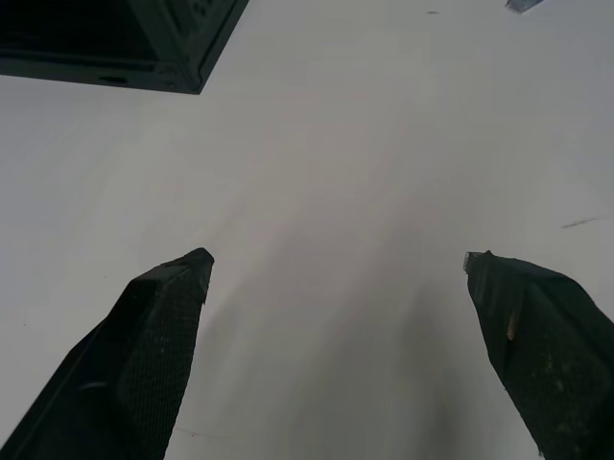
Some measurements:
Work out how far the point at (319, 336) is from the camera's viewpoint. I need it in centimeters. around 14 cm
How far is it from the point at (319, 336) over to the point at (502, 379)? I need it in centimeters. around 7 cm
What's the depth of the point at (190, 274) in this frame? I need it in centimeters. around 9 cm
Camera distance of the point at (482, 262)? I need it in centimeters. around 9 cm
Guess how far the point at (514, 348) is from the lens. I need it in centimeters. around 8 cm
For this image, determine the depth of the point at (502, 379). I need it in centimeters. around 8 cm
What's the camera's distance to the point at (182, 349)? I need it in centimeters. around 8 cm
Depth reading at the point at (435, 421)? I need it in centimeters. around 12 cm
